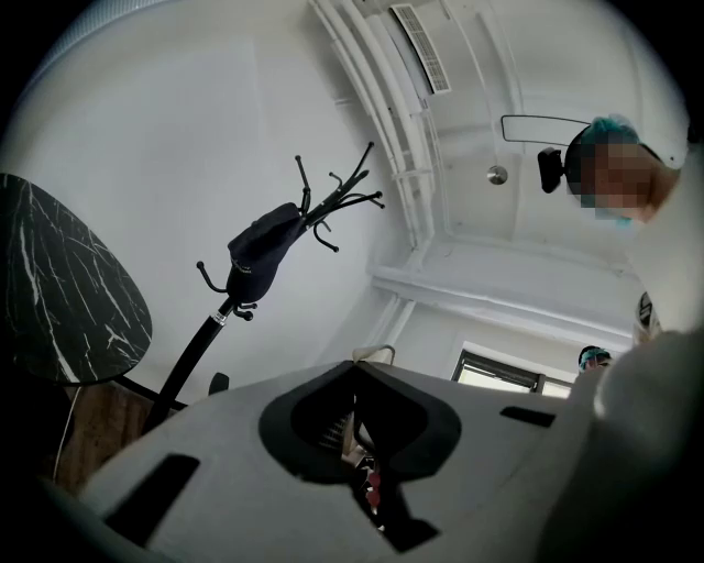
### Find the depth of the surface at (474,167). Measure in m.
Looks like 1.46m.

### What distance is the surface at (470,157) from the camera at (m)?
It's roughly 1.41m from the lens.

### the surface at (381,158) vs the surface at (198,257), which is further away
The surface at (381,158) is the more distant one.

### camera to the surface at (208,202) longer than camera to the surface at (281,316)?
no

### From this vantage point, how far off is the surface at (384,161) (m)?
It's roughly 1.74m from the lens.

### How far is the surface at (384,161) to the surface at (474,167) (m)?
1.09m

